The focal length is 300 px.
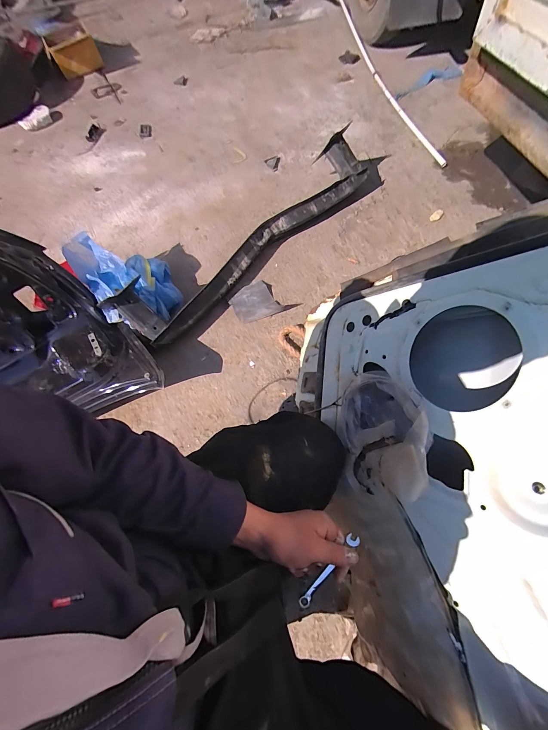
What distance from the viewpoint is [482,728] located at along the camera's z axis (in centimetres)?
34.4

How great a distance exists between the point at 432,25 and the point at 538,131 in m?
1.611

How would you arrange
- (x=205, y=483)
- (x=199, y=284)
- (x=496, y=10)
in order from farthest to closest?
(x=199, y=284) > (x=496, y=10) > (x=205, y=483)

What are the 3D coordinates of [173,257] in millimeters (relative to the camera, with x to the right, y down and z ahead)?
(-393, -422, 1187)

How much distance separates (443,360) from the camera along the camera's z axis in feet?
1.742

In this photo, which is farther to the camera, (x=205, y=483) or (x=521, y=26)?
(x=521, y=26)

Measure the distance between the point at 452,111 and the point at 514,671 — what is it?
2010 millimetres

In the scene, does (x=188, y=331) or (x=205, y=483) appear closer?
(x=205, y=483)

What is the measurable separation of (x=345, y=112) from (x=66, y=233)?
1491 millimetres

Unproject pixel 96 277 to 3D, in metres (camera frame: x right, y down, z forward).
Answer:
(-0.565, -0.278, 0.963)

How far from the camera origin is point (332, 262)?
1.111 metres

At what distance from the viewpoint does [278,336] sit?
975 mm

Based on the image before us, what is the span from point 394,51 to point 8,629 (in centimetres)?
268.8

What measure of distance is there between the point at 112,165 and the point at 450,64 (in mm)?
1956

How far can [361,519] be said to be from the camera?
49.9 cm

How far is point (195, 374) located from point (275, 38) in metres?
2.426

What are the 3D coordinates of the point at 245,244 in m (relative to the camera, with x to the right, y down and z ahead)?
(-0.099, -0.421, 1.057)

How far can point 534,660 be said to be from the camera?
12.56 inches

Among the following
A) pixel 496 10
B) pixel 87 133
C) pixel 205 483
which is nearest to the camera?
pixel 205 483

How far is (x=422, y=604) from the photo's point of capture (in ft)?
1.301

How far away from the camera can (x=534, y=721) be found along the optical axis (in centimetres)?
31.0

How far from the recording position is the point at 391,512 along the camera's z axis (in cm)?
45.7
